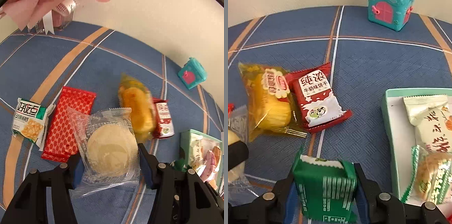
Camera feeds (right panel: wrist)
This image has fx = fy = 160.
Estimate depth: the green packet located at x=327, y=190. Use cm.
8.9 cm
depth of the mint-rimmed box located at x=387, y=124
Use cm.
15.5 cm
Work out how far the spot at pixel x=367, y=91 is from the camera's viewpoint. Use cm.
19.3 cm
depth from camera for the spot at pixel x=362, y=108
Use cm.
18.2 cm
